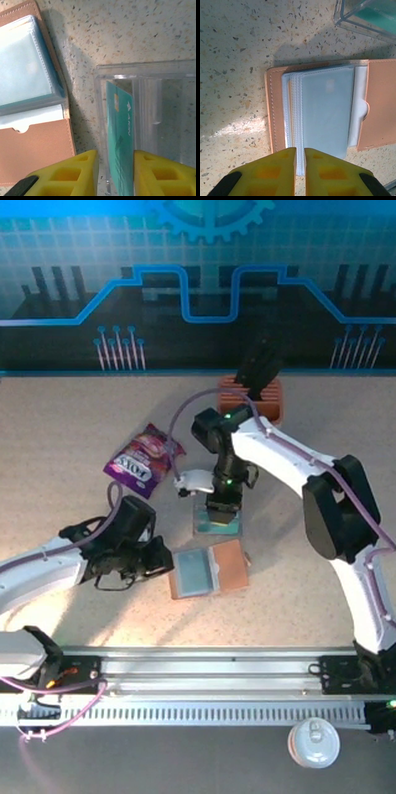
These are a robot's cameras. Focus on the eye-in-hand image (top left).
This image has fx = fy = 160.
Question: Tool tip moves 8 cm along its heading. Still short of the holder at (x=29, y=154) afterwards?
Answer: No.

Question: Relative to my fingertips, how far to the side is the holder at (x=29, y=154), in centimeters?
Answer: That's 8.1 cm left.

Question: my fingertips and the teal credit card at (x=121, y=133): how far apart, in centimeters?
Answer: It measures 1.5 cm.

